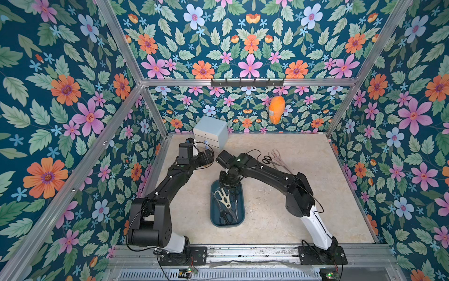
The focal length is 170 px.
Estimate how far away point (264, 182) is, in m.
0.624
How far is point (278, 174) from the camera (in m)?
0.581
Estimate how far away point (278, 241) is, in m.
0.793
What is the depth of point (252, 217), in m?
0.864
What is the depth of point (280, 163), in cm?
106.6
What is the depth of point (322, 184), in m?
0.978
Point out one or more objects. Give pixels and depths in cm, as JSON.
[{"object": "blue black handled scissors", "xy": [223, 218], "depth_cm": 84.6}, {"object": "orange hanging plush toy", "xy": [277, 109], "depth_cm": 98.8}]
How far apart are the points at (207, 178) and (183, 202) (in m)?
0.180
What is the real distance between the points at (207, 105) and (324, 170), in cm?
82.9
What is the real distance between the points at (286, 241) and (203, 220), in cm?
41.1
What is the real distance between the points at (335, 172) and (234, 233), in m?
0.699
